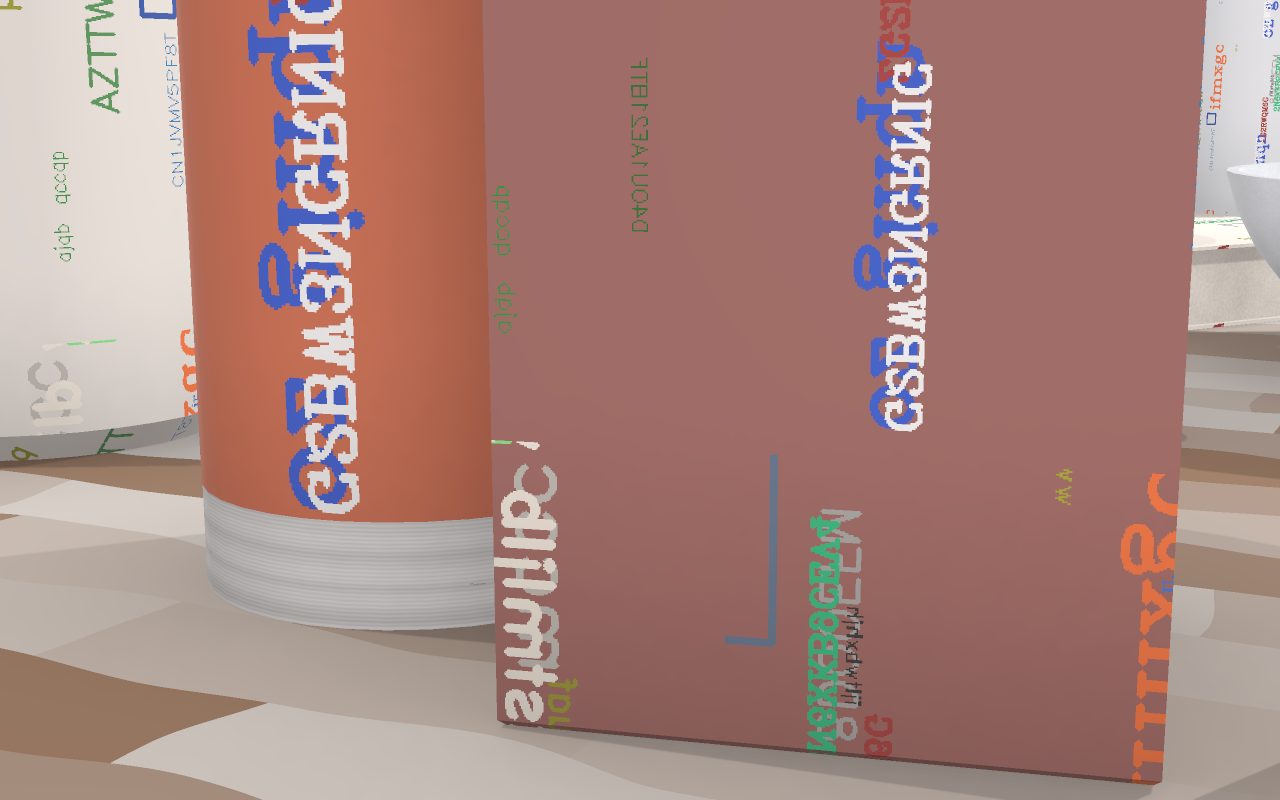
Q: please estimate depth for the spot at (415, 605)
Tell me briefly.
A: Roughly 22.7 cm from the viewpoint.
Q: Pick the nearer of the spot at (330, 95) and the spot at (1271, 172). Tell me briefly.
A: Looks like the spot at (330, 95).
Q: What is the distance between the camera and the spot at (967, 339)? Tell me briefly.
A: Depth: 17.2 cm.
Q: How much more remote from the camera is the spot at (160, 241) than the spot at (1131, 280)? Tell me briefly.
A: 16.6 cm.
